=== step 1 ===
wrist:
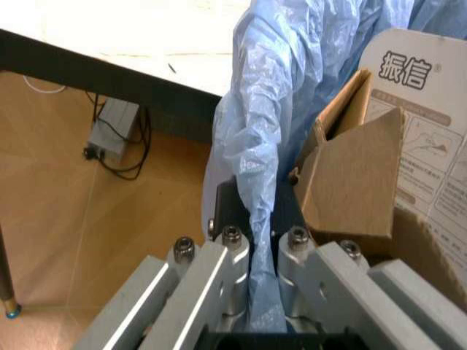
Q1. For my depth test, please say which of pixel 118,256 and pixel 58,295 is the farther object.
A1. pixel 118,256

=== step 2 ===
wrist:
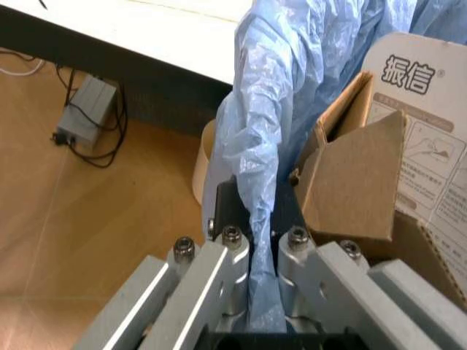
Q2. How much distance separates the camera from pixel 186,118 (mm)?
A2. roughly 1108 mm

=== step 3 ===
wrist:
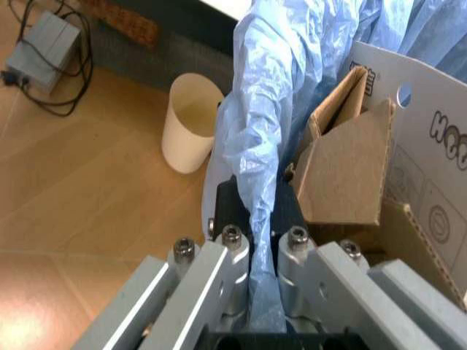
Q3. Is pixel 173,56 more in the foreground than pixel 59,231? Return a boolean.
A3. false

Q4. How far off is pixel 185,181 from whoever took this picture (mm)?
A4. roughly 986 mm

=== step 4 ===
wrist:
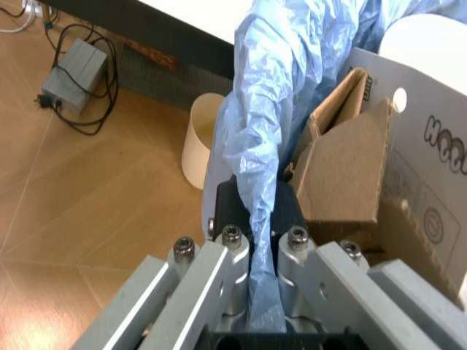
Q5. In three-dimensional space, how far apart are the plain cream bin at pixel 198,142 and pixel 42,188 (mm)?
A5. roughly 529 mm

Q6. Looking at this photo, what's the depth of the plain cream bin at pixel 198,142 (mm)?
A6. roughly 827 mm

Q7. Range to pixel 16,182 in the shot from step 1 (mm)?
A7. roughly 816 mm

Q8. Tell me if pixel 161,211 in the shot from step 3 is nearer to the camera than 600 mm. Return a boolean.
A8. false

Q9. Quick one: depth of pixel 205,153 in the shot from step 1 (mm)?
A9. roughly 1170 mm

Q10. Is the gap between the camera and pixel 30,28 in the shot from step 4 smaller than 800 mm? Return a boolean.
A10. false

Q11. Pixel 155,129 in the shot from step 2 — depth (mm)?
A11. roughly 1107 mm

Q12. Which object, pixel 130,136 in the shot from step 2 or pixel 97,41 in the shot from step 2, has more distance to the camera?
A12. pixel 130,136 in the shot from step 2

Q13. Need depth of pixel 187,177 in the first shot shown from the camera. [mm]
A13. roughly 1079 mm

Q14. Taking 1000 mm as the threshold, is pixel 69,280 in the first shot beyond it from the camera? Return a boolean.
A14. false

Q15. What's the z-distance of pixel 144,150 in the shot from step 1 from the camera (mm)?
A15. roughly 1056 mm

